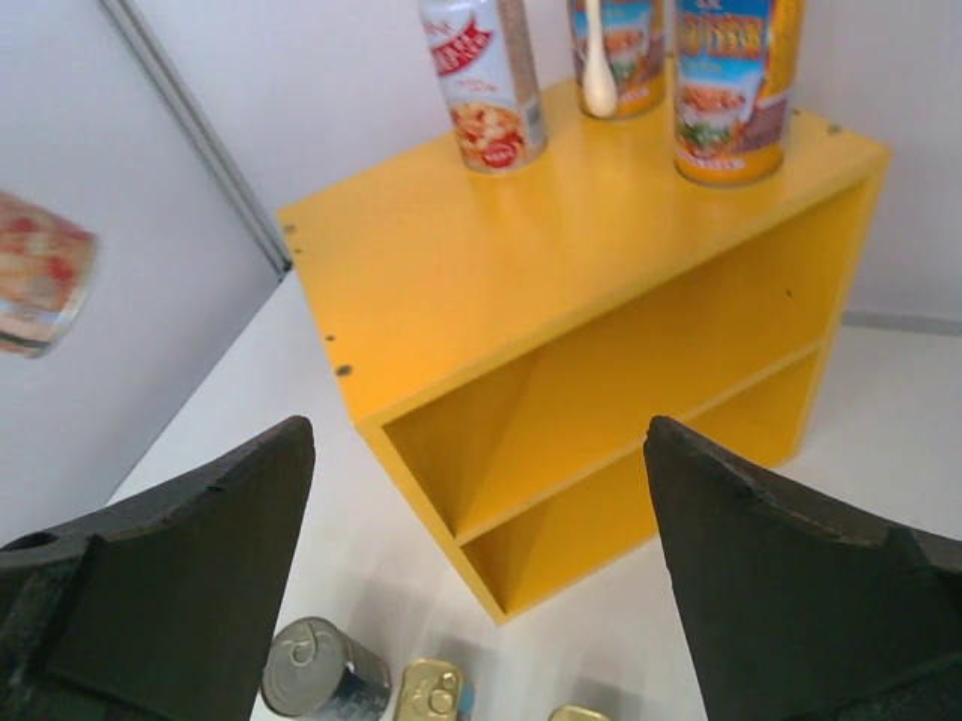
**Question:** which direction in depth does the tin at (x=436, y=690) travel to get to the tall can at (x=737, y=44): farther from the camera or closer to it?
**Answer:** closer

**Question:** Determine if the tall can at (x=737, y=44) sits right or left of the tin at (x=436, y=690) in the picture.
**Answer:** right

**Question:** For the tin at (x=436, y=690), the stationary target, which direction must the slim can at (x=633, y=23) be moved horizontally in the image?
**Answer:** left

